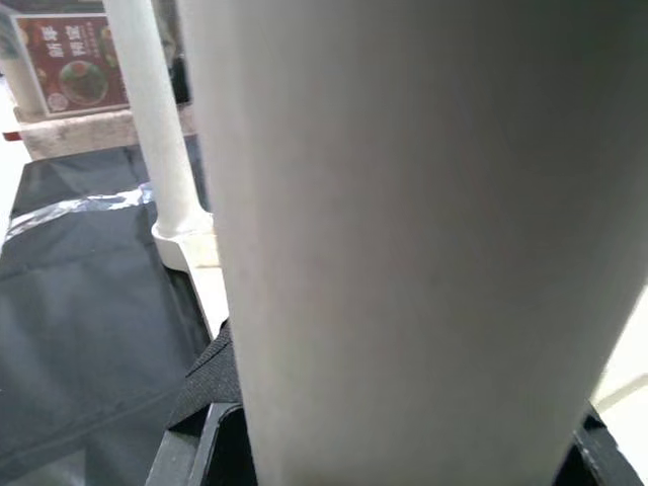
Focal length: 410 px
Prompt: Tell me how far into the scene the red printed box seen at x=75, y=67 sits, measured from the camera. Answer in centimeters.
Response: Estimated at 85 cm.

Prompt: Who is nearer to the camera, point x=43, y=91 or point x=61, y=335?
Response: It looks like point x=61, y=335 is nearer.

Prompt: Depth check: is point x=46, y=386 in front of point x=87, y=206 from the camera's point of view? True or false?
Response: true

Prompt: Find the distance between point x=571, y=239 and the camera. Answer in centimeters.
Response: 4 cm, roughly.

